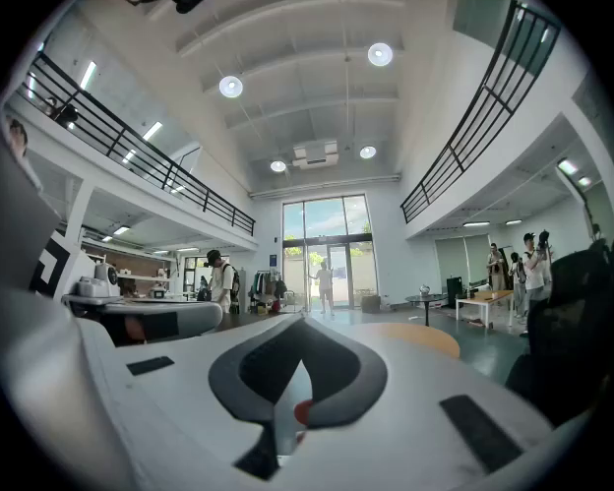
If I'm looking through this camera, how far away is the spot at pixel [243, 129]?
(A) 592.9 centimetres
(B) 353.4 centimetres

(B) 353.4 centimetres

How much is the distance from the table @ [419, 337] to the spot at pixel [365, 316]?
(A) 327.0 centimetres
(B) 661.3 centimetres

(A) 327.0 centimetres

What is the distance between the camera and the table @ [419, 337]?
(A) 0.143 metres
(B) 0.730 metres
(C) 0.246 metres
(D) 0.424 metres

(B) 0.730 metres

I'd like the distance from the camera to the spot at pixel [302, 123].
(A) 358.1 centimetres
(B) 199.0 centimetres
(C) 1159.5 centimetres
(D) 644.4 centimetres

(A) 358.1 centimetres

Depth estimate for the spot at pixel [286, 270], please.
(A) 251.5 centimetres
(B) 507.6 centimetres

(B) 507.6 centimetres

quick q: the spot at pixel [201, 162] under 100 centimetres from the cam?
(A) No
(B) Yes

(A) No

